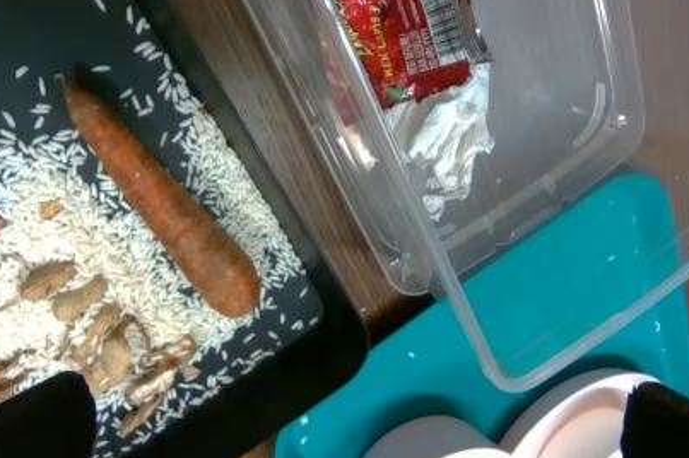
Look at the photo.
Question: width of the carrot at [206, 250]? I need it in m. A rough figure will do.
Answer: About 0.02 meters.

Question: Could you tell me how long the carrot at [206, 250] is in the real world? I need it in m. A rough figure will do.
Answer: About 0.12 meters.

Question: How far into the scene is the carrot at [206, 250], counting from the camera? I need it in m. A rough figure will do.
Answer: About 0.24 meters.

